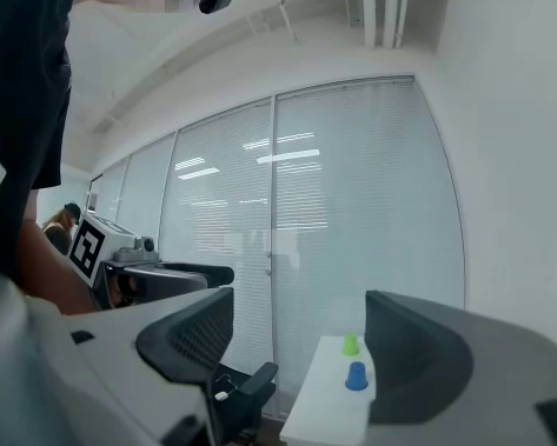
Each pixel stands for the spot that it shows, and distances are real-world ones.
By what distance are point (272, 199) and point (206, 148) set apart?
31.05 inches

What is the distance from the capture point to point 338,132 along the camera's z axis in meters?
0.970

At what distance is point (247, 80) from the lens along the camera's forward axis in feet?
4.271

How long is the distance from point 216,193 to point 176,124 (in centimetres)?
111.1

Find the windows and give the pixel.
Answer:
(303,204)

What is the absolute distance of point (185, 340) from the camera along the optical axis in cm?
5.4

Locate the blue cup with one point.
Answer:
(356,378)

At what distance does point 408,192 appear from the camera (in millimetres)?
802

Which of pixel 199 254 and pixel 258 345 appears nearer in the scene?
pixel 258 345

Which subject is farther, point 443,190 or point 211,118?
point 211,118

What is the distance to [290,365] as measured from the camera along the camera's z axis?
911 mm

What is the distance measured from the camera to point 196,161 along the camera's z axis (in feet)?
4.531

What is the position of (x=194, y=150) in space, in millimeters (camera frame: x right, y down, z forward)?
(-743, -624, 1414)

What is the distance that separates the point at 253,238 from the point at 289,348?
683mm

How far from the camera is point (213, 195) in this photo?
124.2 cm

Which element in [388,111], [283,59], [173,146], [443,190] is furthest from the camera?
[173,146]

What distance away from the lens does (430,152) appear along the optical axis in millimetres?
764

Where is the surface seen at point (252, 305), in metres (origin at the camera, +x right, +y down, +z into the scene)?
(-0.157, 0.490, 1.021)

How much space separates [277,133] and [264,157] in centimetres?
19.3
